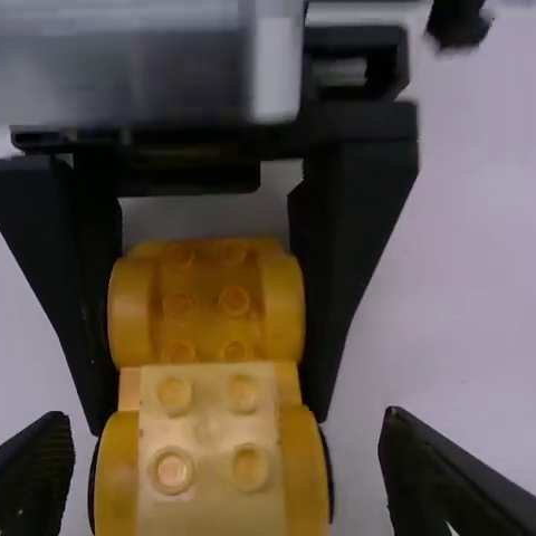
Relative to the gripper's fingertips, the yellow block near (189, 300) is positioned 1 cm to the left, 1 cm up and 3 cm forward.
